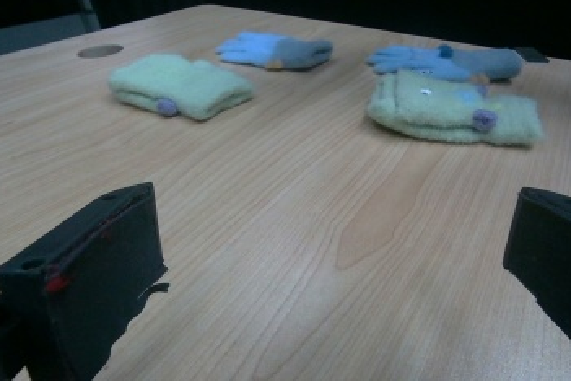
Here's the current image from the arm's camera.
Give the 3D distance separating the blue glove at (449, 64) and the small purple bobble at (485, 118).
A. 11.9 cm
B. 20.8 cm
A

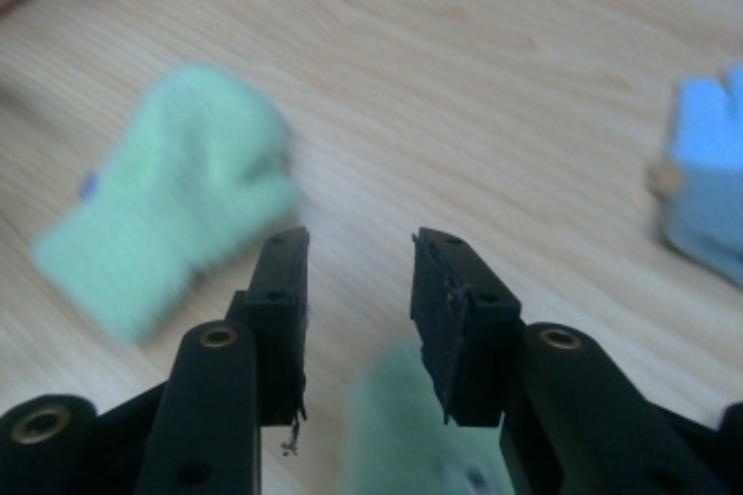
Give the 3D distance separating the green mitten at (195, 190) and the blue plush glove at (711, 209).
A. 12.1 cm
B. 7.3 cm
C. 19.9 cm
C

